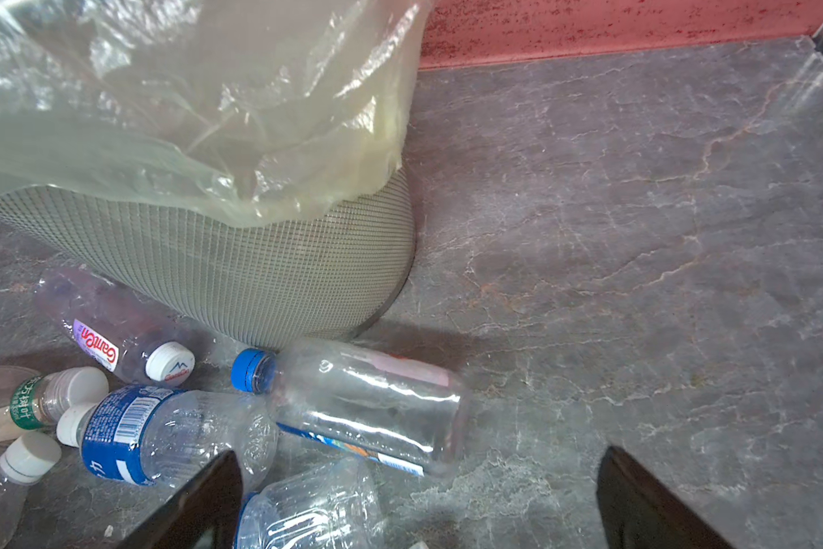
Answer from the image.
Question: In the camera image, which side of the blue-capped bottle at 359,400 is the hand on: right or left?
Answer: right

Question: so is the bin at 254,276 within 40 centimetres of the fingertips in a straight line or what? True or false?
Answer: true

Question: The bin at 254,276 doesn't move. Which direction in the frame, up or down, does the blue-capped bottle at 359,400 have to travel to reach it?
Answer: up

